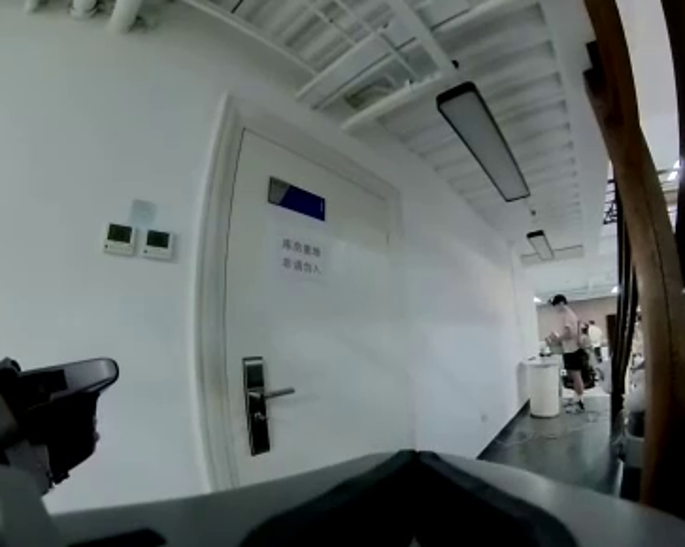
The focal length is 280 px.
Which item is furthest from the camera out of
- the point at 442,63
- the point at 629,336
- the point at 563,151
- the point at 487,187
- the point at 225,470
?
the point at 487,187

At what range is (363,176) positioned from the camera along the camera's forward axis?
1539 mm

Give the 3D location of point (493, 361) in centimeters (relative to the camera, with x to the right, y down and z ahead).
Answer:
(151.8, 88.3, 251.4)

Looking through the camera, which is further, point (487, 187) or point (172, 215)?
point (487, 187)

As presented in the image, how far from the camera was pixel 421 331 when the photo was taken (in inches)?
66.95

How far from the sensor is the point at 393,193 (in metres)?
1.698

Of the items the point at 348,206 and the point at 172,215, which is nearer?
the point at 172,215

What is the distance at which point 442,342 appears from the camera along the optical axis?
1853 millimetres

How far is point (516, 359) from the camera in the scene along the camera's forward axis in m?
3.137

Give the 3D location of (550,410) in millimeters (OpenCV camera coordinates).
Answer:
(2614, 1740, 2720)

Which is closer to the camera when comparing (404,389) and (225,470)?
(225,470)

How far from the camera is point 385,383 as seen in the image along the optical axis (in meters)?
1.367

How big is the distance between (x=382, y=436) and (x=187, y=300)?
1057 millimetres

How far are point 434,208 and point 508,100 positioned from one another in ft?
3.075

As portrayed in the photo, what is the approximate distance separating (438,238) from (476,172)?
0.731 meters

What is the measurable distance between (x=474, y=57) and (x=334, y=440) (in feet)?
6.448

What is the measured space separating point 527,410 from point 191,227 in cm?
422.4

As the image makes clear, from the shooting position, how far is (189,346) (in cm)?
82.9

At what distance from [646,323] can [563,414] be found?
3140 millimetres

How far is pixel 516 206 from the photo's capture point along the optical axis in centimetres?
269.4

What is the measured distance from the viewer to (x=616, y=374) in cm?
171.3

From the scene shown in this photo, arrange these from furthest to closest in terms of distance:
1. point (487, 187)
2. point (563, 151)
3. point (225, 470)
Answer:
point (487, 187)
point (563, 151)
point (225, 470)

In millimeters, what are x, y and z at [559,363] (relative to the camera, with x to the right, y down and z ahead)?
(2786, 1122, 2851)
